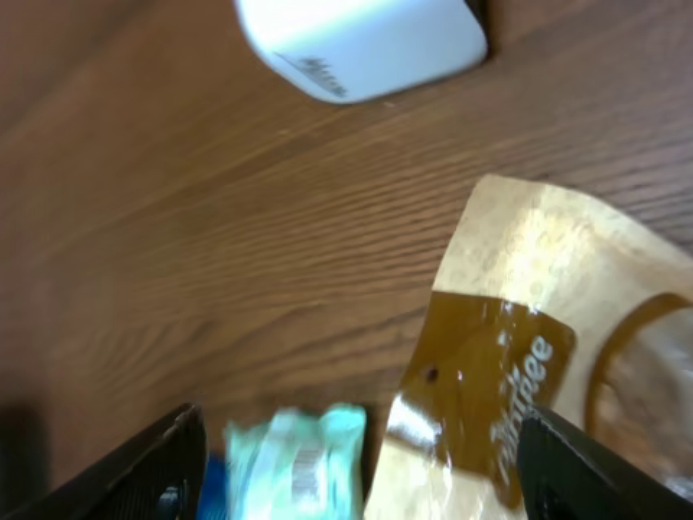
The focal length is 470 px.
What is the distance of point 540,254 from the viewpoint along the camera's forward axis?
16.8 cm

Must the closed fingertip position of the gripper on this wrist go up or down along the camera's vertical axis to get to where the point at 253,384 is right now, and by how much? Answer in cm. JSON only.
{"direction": "down", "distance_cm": 4.0}

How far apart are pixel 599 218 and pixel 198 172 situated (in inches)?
10.08

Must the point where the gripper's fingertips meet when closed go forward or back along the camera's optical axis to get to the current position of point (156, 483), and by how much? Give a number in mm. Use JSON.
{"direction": "back", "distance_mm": 20}

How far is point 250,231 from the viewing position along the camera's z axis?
288mm

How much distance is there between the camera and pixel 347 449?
21.0 centimetres

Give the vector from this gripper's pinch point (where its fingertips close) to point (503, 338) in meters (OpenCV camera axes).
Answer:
(0.056, -0.005, 0.077)

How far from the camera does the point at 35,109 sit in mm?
528

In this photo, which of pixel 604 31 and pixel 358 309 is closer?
pixel 604 31

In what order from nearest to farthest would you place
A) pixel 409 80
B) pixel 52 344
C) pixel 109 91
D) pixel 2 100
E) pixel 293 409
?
pixel 409 80 < pixel 293 409 < pixel 109 91 < pixel 52 344 < pixel 2 100

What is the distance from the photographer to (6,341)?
0.547 meters

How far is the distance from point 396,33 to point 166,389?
0.281 meters

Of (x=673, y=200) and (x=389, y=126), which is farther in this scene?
(x=389, y=126)

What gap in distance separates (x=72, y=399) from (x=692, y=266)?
18.76 inches

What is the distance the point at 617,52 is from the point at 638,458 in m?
0.142

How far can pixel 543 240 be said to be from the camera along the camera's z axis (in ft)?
0.552

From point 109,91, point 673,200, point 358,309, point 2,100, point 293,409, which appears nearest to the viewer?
point 673,200

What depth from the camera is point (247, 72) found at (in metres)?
0.297

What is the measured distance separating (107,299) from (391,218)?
0.948 ft

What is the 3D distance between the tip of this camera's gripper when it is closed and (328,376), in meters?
0.152

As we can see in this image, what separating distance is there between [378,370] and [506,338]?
0.238 feet

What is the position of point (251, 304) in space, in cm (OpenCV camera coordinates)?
(-5.7, 2.7, 28.4)

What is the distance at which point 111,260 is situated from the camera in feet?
1.303

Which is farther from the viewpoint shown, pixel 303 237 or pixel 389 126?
pixel 303 237

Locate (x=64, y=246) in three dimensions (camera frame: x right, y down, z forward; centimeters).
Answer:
(-27.3, -1.3, 45.9)

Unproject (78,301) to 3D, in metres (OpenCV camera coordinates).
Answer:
(-0.244, 0.038, 0.433)

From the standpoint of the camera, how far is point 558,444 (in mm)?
76
